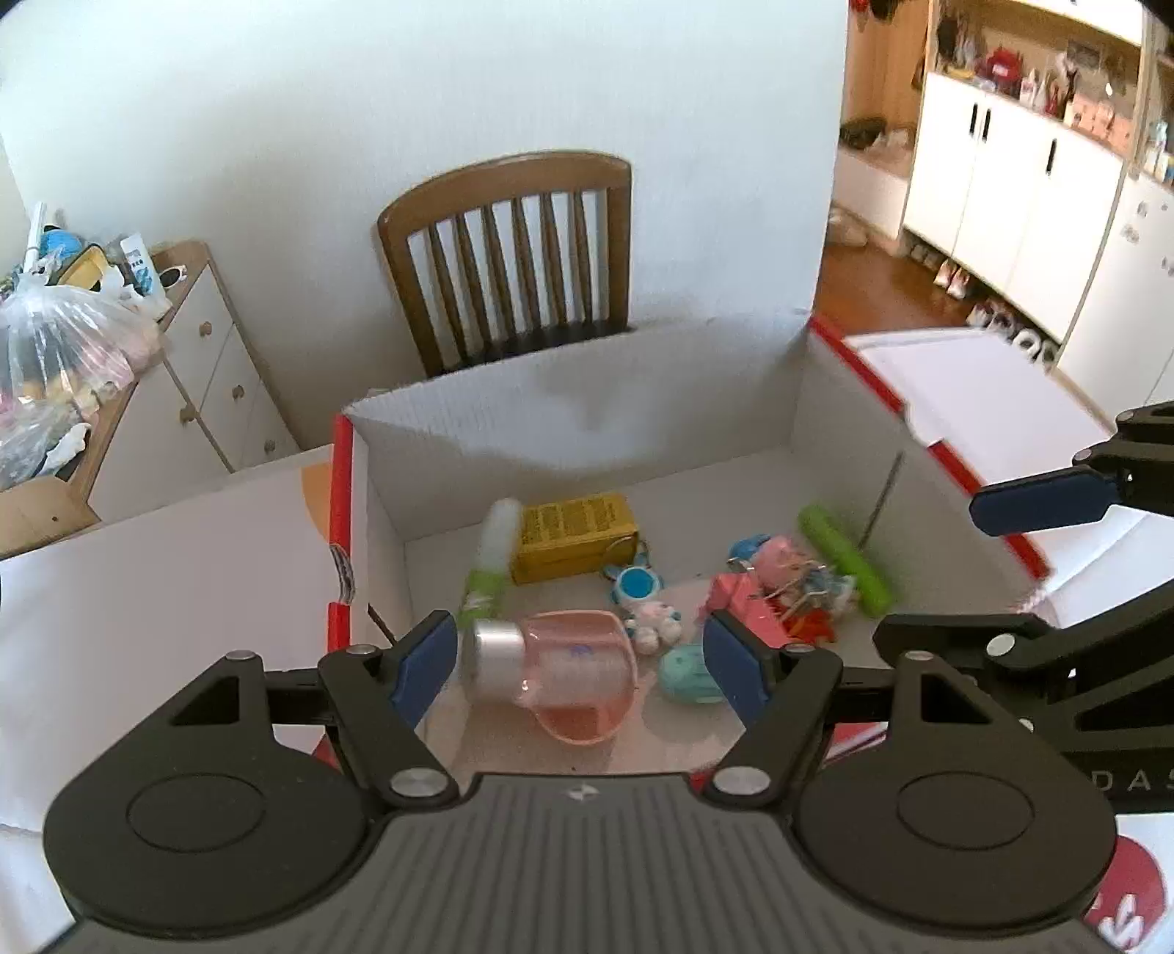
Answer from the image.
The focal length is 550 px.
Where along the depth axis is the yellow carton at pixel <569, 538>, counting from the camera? Approximately 11.4 inches.
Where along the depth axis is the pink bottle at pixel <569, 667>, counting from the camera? Approximately 8.8 inches.
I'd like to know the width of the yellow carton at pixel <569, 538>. Probably around 1.6 inches.
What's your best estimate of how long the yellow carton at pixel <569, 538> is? around 2.5 inches
